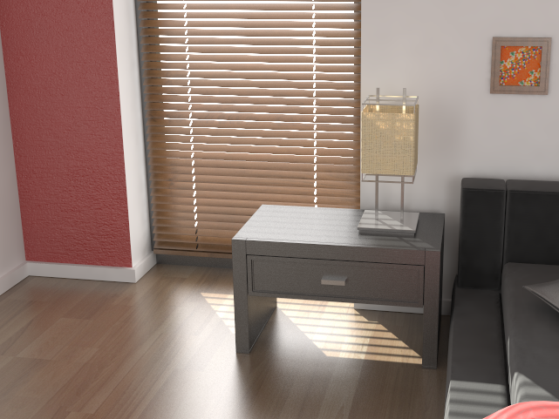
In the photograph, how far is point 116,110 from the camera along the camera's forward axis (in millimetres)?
3187

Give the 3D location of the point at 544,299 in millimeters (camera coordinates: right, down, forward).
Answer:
(781, 265, 2252)

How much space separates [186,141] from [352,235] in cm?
103

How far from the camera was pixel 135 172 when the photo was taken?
3362mm

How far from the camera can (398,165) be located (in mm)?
2567

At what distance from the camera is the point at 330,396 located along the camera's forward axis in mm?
2466

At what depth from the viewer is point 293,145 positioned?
10.6 ft

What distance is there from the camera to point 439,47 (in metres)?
2.71

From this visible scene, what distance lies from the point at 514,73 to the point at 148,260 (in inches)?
70.3

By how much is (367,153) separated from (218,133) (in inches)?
36.1

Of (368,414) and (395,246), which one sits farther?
(395,246)

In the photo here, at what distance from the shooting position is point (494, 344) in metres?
2.36

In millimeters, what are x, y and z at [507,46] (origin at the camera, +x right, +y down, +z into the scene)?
(802, -572, 2647)

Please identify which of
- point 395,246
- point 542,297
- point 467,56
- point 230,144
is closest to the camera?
point 542,297

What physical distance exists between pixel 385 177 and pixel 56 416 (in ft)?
4.56

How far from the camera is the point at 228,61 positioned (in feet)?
10.4

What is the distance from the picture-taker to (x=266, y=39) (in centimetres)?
314

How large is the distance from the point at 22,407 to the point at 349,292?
108 centimetres

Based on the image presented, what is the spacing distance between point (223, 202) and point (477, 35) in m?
1.33

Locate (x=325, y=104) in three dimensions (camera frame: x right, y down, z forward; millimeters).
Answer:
(189, -432, 3147)

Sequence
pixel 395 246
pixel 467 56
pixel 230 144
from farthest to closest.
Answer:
1. pixel 230 144
2. pixel 467 56
3. pixel 395 246

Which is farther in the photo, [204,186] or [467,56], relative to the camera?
[204,186]

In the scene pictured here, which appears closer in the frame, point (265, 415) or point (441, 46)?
point (265, 415)
